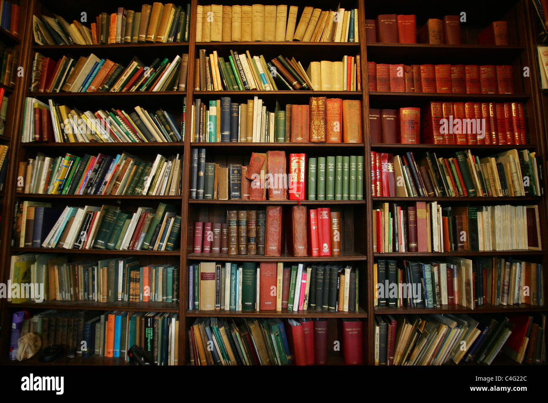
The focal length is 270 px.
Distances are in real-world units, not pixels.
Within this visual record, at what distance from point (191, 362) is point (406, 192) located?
173 centimetres

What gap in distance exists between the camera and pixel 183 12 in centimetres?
177

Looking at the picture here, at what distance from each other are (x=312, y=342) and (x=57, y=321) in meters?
1.61

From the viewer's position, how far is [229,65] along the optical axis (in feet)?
5.80

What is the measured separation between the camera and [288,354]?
1.65 meters

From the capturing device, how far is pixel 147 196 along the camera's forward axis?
5.49 feet

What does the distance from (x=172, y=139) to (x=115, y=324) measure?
1236 mm

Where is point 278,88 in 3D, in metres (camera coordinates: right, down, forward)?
(0.03, -0.77, 1.81)

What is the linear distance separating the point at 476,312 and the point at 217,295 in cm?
157

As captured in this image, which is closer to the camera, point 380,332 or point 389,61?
point 380,332

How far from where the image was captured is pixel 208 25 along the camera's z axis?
174 centimetres

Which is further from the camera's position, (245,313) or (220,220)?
(220,220)

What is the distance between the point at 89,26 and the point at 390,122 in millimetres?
2373

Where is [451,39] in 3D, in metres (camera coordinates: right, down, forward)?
(1.18, -1.08, 1.77)

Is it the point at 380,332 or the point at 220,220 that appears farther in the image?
the point at 220,220

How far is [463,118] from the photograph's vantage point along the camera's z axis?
5.70 ft

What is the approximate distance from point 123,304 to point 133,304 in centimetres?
6

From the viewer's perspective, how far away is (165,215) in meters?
1.71

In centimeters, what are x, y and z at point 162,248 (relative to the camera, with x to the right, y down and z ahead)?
(-70, 30, 168)

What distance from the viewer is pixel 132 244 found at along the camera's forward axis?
67.1 inches

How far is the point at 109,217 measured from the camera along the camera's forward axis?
5.66 ft
